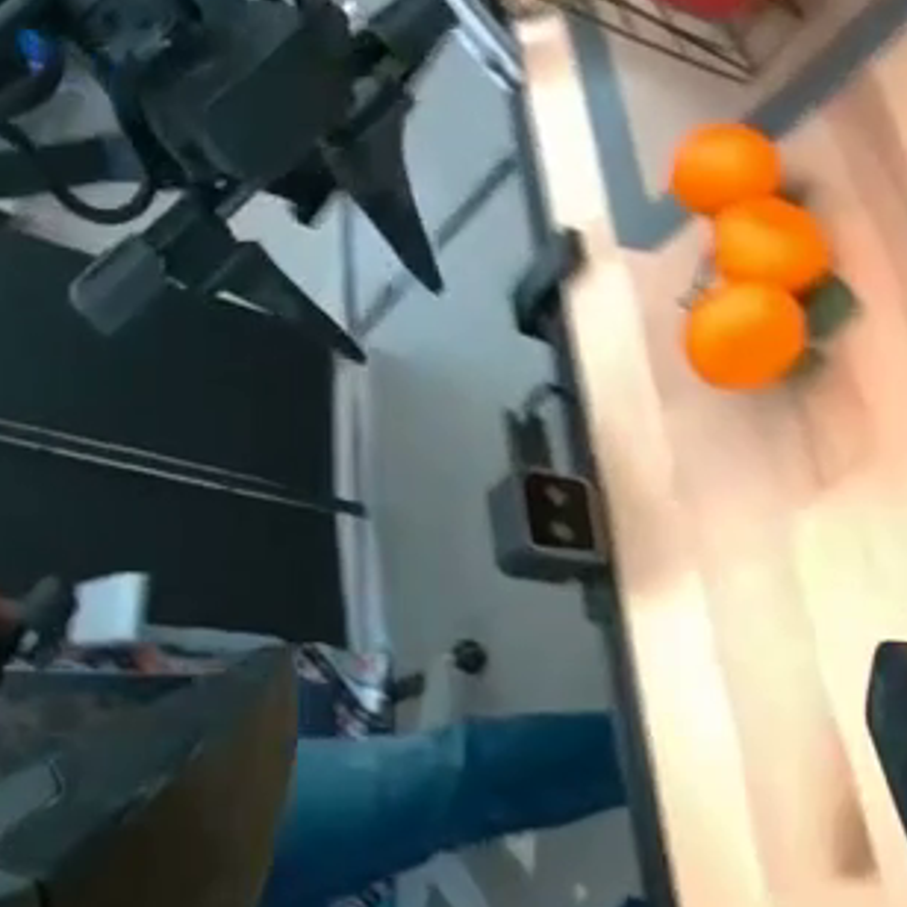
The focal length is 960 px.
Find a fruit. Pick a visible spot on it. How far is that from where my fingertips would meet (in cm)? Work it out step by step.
Where the fingertips would meet: pixel (581, 681), depth ≈ 10.9 cm
Fruit: pixel (725, 172), depth ≈ 36.8 cm
Forward = object depth − fingertip depth = 36.8 − 10.9 = 25.9 cm
Right of the fingertips ≈ 8.1 cm
Down from the fingertips ≈ -15.3 cm
Distance = √(forward² + right² + down²) = √(25.9² + 8.1² + (-15.3)²) = 31.2 cm
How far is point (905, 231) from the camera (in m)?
0.344
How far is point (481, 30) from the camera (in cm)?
58.8
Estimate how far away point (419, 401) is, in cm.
235.8
